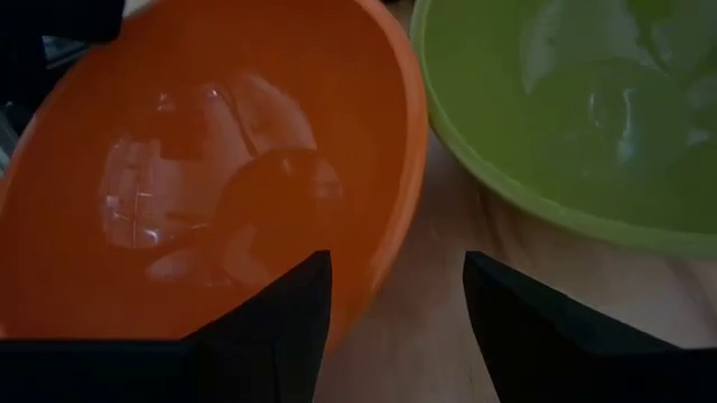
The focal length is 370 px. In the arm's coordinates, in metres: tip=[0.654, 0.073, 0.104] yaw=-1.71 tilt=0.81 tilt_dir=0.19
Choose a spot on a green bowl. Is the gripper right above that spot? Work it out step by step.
Green bowl: at (571, 82)
Going straight down, the gripper lands at: (440, 304)
Offset right in the picture ≈ 0.088 m
Offset up in the picture ≈ 0.123 m
Picture right, in the arm's axes = (cos(yaw), sin(yaw)) = (cos(-1.71), sin(-1.71)) = (-0.139, -0.990)
Picture up, in the arm's axes = (-sin(yaw), cos(yaw)) = (0.990, -0.139)
Move = offset right × picture right + offset up × picture up = 0.088 × (-0.139, -0.990) + 0.123 × (0.990, -0.139) = (0.110, -0.104) m
New position = tip + move = (0.654, 0.073) + (0.110, -0.104) = (0.764, -0.031) m
Length of the move = √(0.110² + (-0.104)²) = 0.151 m
Lined up (within 0.02 m)? 0.151 ≥ 0.02, so no
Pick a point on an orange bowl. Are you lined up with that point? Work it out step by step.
Orange bowl: at (220, 156)
Going straight down, the gripper lands at: (440, 304)
Offset right in the picture ≈ -0.122 m
Offset up in the picture ≈ 0.089 m
Picture right, in the arm's axes = (cos(yaw), sin(yaw)) = (cos(-1.71), sin(-1.71)) = (-0.139, -0.990)
Picture up, in the arm's axes = (-sin(yaw), cos(yaw)) = (0.990, -0.139)
Move = offset right × picture right + offset up × picture up = -0.122 × (-0.139, -0.990) + 0.089 × (0.990, -0.139) = (0.105, 0.108) m
New position = tip + move = (0.654, 0.073) + (0.105, 0.108) = (0.759, 0.181) m
Length of the move = √(0.105² + 0.108²) = 0.151 m
Lined up (within 0.02 m)? 0.151 ≥ 0.02, so no
